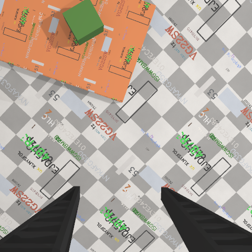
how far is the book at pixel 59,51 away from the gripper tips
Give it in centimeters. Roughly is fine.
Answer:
25cm.
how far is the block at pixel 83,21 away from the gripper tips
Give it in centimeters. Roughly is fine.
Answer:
23cm.
